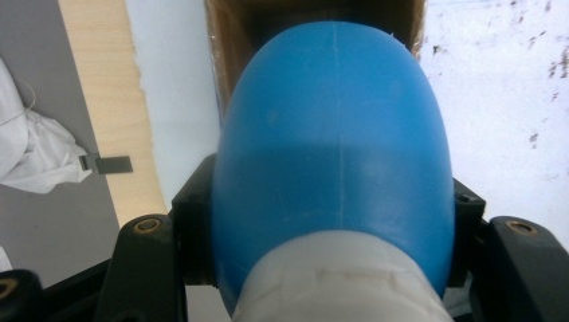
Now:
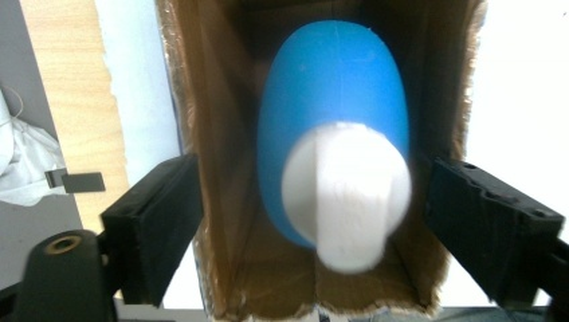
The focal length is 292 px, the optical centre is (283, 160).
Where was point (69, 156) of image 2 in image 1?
[101, 142]
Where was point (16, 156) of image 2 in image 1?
[31, 145]
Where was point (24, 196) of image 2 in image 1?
[39, 184]
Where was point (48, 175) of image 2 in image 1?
[82, 159]
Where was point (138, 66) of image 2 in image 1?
[164, 64]
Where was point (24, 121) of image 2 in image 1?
[37, 112]
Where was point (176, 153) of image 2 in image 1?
[196, 139]
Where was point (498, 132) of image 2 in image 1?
[469, 119]
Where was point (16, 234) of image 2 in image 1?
[32, 220]
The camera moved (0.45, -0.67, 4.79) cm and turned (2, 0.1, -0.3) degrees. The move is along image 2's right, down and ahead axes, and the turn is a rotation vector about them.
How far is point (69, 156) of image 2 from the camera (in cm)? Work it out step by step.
In image 1: (101, 142)
Lens distortion: small
Without the rotation = (101, 142) rotated by (-2, -0.1, 0.3) degrees = (101, 151)
Shift in x = 101 - 69 = 32 px
Pixels from centre = 101 - 283 = -182 px
Depth = (focal length * move right - pixels from centre * move ahead) / shift = (292 * 0.45 - (-182) * 4.79) / 32 = (131.4 - (-871.78)) / 32 = 1003.18 / 32 = 31.3 cm
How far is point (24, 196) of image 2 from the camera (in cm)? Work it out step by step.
In image 1: (39, 184)
Lens distortion: small
Without the rotation = (39, 184) rotated by (-2, -0.1, 0.3) degrees = (37, 193)
Shift in x = 37 - 24 = 13 px
Pixels from centre = 37 - 283 = -246 px
Depth = (focal length * move right - pixels from centre * move ahead) / shift = (292 * 0.45 - (-246) * 4.79) / 13 = (131.4 - (-1178.34)) / 13 = 1309.74 / 13 = 100.7 cm
